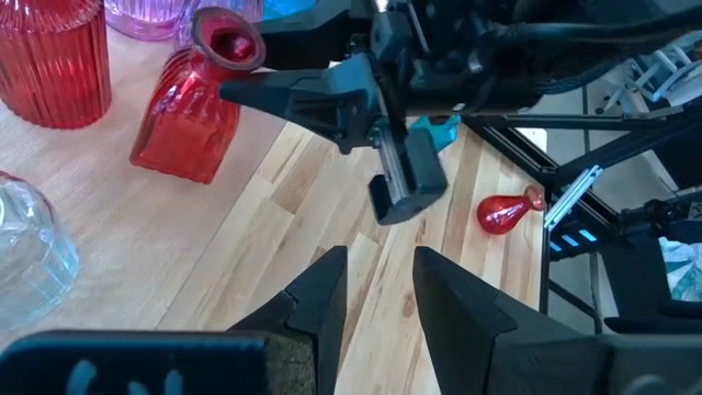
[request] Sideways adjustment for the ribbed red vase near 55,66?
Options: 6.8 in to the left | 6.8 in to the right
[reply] 6.8 in to the left
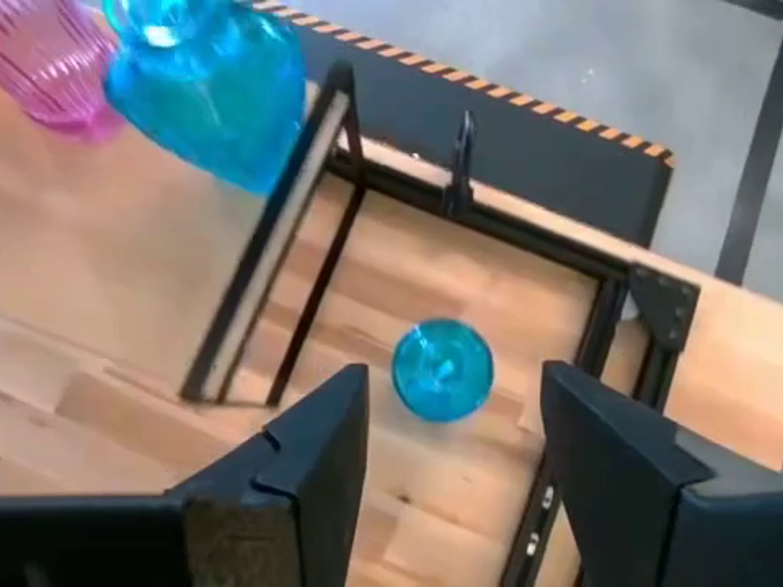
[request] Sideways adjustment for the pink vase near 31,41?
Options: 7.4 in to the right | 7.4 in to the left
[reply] 7.4 in to the left
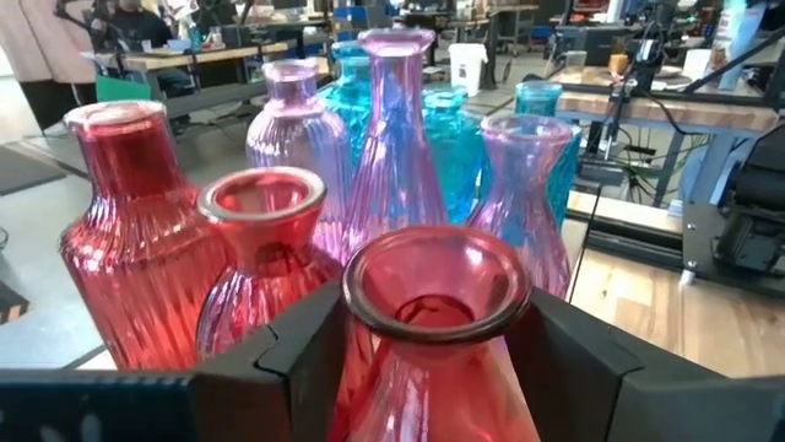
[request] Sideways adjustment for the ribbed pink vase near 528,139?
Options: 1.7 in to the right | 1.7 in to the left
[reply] 1.7 in to the right
